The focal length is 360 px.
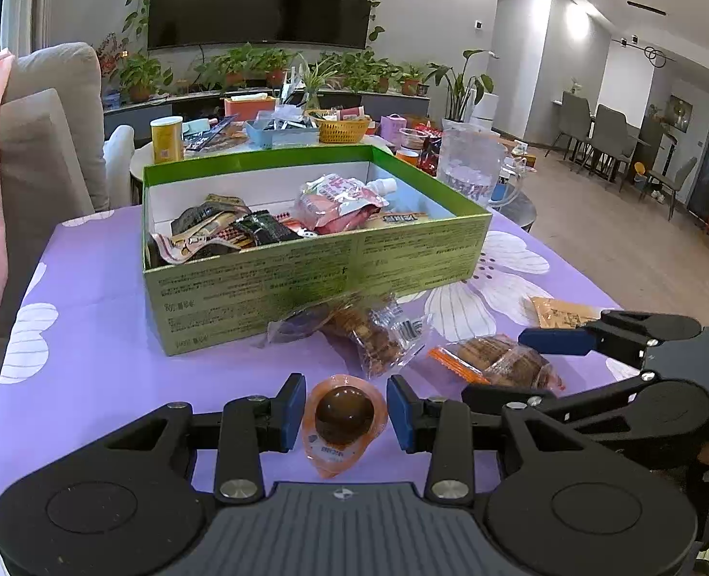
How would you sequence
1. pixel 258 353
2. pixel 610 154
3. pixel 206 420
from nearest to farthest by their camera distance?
1. pixel 206 420
2. pixel 258 353
3. pixel 610 154

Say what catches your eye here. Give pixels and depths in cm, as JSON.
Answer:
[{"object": "orange egg pack", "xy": [343, 422], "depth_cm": 13.8}, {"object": "green box", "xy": [314, 275], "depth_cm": 24.0}]

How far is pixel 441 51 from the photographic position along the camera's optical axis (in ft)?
8.71

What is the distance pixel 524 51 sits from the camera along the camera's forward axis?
10.821 ft

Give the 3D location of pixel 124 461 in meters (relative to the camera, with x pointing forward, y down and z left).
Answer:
(0.058, 0.036, 0.048)

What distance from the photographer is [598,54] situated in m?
3.52

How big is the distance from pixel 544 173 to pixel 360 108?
9.898 ft

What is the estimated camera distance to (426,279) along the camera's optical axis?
0.998 ft

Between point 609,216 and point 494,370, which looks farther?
point 609,216

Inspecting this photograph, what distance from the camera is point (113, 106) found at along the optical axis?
171.2cm

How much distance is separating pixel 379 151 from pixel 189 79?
2263 millimetres

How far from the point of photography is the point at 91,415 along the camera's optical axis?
0.546 ft

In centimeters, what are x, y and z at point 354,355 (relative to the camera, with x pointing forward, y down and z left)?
(24.1, 4.6, 0.0)

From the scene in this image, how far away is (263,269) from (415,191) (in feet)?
0.75

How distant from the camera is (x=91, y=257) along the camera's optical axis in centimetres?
29.0

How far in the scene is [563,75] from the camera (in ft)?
11.44

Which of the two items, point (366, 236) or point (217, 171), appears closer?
point (366, 236)

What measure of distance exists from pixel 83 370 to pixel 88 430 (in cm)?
5.0
